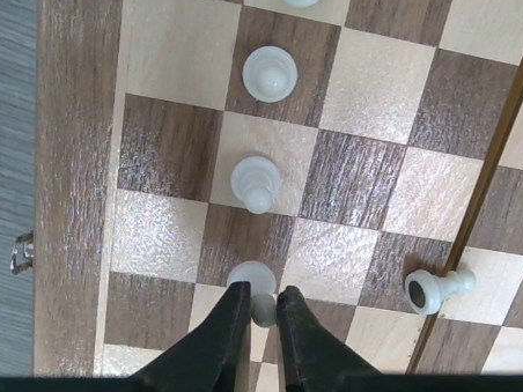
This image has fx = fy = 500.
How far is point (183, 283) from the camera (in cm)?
17.7
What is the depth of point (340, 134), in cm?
16.0
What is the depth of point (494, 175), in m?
0.170
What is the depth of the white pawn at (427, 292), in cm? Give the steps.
Physical size ≈ 2.2 cm
Endpoints: (406, 293), (466, 291)
Apparent size = √((466 - 406)² + (293 - 291)²) = 60 px
Distance = focal length × physical size / apparent size = 500 × 2.2 / 60 = 18.3 cm
